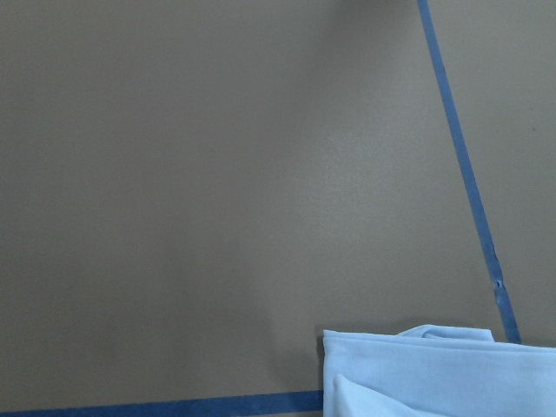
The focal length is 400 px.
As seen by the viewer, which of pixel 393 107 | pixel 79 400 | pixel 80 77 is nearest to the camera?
pixel 79 400

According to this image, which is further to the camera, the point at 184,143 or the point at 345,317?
the point at 184,143

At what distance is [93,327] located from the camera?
215 millimetres

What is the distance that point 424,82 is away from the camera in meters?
0.329

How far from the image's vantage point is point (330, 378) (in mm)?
224

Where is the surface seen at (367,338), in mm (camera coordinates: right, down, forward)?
(51, 74, 233)

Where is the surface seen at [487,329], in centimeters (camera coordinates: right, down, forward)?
(13.0, 7.4, 25.1)

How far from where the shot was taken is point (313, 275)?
0.249m

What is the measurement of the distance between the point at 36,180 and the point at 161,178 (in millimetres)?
72

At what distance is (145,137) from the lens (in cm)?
26.4

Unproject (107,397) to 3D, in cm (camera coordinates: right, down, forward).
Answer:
(-8.6, 9.4, 20.4)

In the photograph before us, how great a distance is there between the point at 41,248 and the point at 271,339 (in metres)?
0.139

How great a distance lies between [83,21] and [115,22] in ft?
0.070

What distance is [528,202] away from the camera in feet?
0.990

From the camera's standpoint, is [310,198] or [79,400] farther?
[310,198]

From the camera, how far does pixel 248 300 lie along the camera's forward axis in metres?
0.236

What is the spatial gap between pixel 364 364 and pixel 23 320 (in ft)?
0.609

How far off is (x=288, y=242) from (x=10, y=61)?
220 millimetres

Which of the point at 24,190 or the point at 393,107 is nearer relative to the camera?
the point at 24,190

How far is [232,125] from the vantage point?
27.9 cm

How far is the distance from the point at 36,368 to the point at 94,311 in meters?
0.037

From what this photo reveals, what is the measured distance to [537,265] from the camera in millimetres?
282

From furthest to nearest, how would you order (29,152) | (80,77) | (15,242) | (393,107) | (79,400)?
1. (393,107)
2. (80,77)
3. (29,152)
4. (15,242)
5. (79,400)
